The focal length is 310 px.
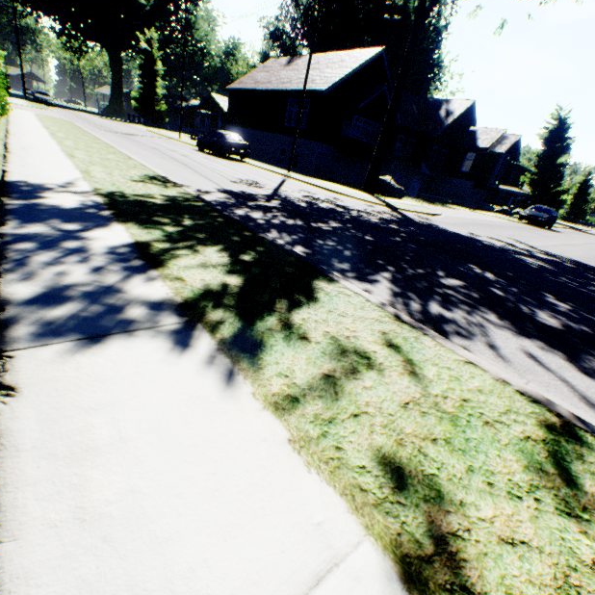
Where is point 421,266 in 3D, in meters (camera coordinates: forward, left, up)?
(5.84, -2.34, 0.59)

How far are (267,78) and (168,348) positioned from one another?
3605 centimetres

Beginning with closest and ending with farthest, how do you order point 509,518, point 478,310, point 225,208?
point 509,518
point 478,310
point 225,208

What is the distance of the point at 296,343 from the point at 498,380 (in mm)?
1704

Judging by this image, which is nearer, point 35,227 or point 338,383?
point 338,383

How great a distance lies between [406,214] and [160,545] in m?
14.1

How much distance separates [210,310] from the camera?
8.47 feet

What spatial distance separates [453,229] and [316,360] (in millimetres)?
11752

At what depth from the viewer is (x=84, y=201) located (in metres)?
4.65

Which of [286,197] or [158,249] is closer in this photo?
[158,249]

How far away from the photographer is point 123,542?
1.08 metres

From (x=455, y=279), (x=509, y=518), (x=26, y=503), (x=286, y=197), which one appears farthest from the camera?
(x=286, y=197)

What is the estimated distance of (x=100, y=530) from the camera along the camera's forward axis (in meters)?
1.09

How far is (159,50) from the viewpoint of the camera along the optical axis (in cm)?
6298

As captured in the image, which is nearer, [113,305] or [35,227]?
[113,305]

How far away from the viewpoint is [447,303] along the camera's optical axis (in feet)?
14.1

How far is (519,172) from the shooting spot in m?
54.1

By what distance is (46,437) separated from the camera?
1345mm

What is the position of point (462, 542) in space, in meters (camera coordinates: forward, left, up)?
(1.33, -0.70, -1.04)

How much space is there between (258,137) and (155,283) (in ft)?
105

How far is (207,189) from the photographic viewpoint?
8.61 meters

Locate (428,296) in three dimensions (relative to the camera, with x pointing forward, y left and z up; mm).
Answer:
(4432, -1881, 20)

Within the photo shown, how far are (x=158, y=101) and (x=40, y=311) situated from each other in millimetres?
70092
